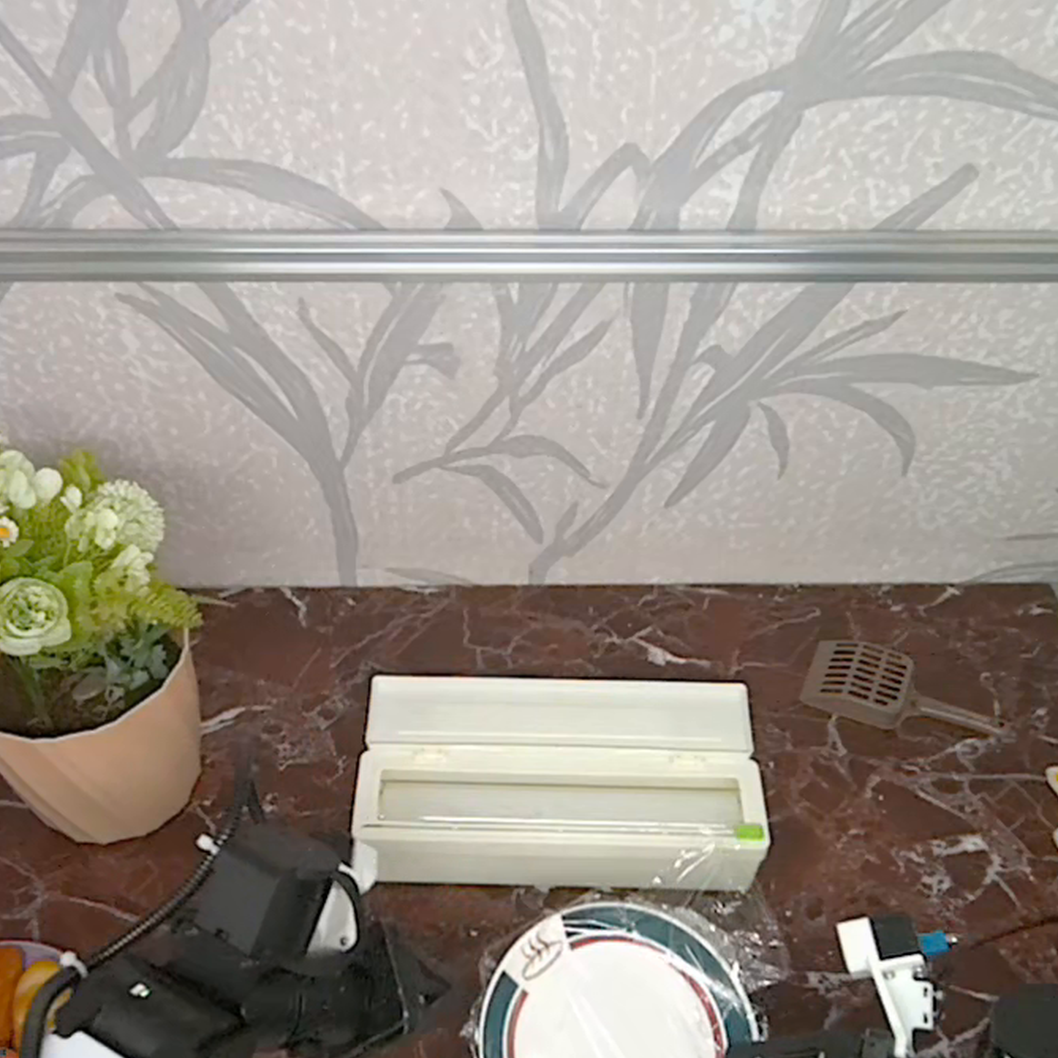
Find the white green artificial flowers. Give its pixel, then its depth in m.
(40, 571), 0.856 m
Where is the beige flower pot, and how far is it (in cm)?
(130, 775), 93.2 cm
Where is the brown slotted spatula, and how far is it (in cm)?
(872, 685), 112.2 cm
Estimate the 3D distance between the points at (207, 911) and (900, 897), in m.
0.638
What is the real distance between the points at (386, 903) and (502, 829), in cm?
13.0
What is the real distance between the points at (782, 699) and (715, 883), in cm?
37.8
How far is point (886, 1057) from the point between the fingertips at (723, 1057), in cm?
10.9
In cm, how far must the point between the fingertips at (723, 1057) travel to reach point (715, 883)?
13.1
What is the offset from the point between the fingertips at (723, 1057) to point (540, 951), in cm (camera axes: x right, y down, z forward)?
-11.6, -6.5, 1.1
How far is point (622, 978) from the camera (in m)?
0.755
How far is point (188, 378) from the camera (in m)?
1.075
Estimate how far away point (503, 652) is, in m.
1.185
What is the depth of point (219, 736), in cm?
112.0
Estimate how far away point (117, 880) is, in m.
1.018
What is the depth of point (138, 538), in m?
0.887
